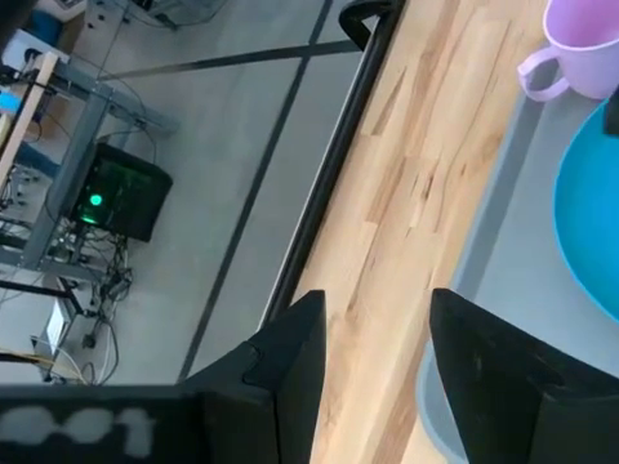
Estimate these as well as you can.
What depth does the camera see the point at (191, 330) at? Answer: Approximately 2.33m.
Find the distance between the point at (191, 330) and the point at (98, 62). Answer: Just about 4.12m.
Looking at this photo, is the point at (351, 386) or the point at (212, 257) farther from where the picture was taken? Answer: The farther one is the point at (212, 257).
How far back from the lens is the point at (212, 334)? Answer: That's 2.20m.
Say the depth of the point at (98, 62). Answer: Estimated at 5.06m.
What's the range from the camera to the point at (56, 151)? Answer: I'd say 2.94m.
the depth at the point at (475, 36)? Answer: 0.50m or so.
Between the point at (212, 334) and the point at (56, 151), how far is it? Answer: The distance is about 1.77m.
